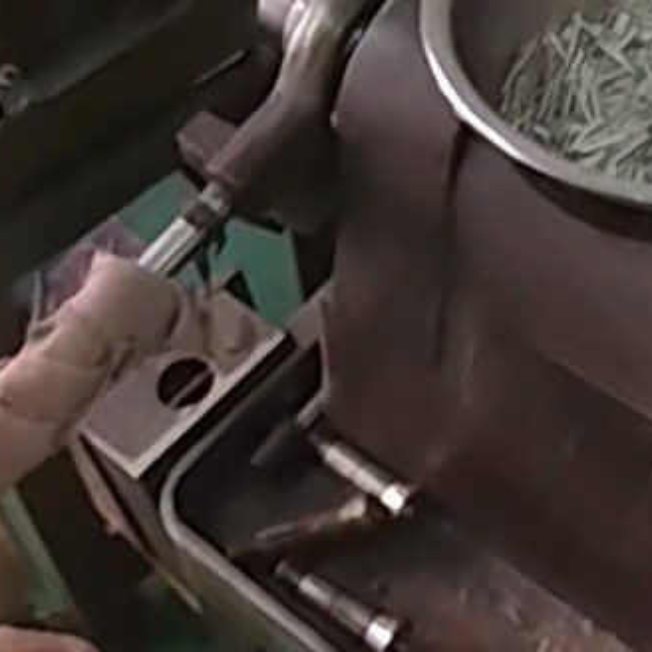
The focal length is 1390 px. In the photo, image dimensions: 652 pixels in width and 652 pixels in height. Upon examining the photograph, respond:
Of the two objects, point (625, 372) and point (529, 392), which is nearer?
point (625, 372)

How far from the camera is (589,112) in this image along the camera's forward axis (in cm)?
52.1

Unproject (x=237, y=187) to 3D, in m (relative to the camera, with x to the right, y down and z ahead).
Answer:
(-0.038, -0.059, 0.595)

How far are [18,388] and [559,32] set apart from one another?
0.829 ft

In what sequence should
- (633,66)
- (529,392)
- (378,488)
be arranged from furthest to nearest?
(378,488), (529,392), (633,66)

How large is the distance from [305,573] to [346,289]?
0.158 metres

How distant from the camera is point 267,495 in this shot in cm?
77.8

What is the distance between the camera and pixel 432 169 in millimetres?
575

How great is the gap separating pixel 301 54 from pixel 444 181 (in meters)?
0.085

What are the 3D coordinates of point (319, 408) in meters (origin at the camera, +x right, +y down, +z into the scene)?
(-0.003, 0.046, 0.790)

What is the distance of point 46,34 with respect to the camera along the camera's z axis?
972 millimetres

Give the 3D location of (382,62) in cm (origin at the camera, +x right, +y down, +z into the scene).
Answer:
(2.3, -10.8, 56.5)

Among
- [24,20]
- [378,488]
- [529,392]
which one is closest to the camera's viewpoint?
[529,392]

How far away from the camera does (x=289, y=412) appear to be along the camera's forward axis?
0.790 meters

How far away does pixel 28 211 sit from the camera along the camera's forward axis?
3.408ft

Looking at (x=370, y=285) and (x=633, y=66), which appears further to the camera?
(x=370, y=285)

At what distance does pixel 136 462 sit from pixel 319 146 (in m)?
0.234

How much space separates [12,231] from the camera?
3.422ft

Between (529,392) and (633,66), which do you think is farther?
(529,392)

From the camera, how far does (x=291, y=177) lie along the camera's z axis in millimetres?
612

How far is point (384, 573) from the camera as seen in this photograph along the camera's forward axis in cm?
75.0

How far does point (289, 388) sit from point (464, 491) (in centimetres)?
12.0

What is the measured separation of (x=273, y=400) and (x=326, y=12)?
26.3cm
